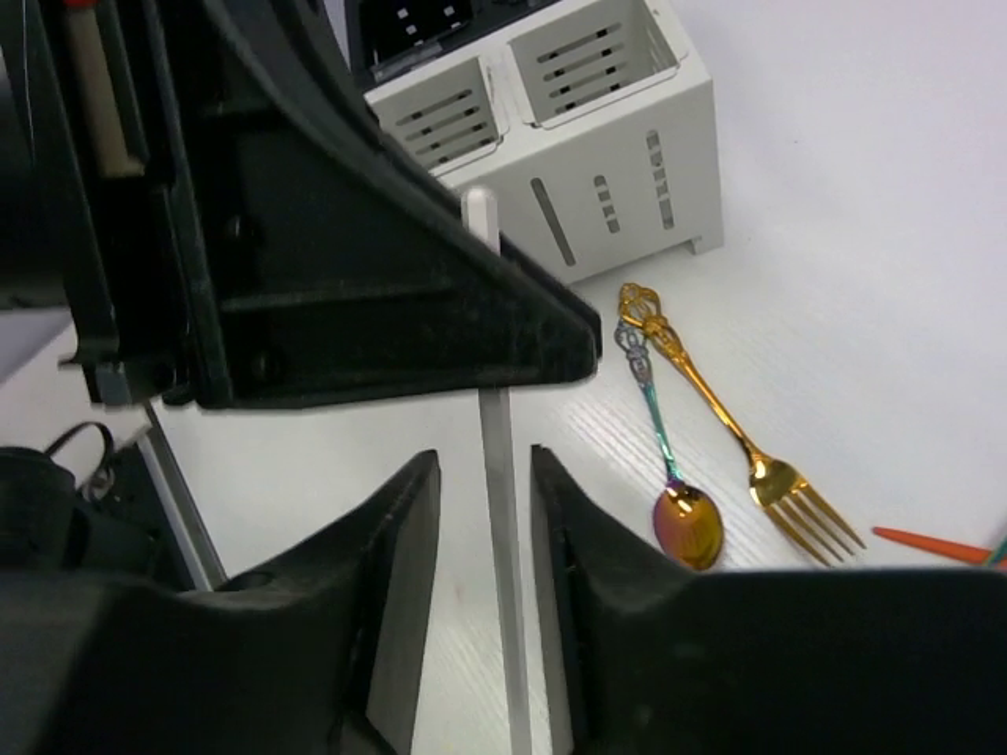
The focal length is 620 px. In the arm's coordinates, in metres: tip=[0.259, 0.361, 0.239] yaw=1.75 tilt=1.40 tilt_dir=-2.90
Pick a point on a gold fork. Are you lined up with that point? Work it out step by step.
Gold fork: pixel (784, 494)
Spot straight below the gripper: (484, 462)
Offset right in the image ≈ 0.084 m
Offset up in the image ≈ 0.049 m (as if seen from straight overhead; perspective puts the point's pixel below the landing spot)
Image right, in the arm's axes = (cos(yaw), sin(yaw)) = (cos(1.75), sin(1.75)) = (-0.178, 0.984)
Image up, in the arm's axes = (-sin(yaw), cos(yaw)) = (-0.984, -0.178)
Move = offset right · image right + offset up · image up = 0.084 · (-0.178, 0.984) + 0.049 · (-0.984, -0.178) = (-0.063, 0.074) m
New position = tip + move = (0.259, 0.361) + (-0.063, 0.074) = (0.196, 0.435) m
Distance to move = √((-0.063)² + 0.074²) = 0.097 m
Lined up (within 0.02 m)? 0.097 ≥ 0.02, so no
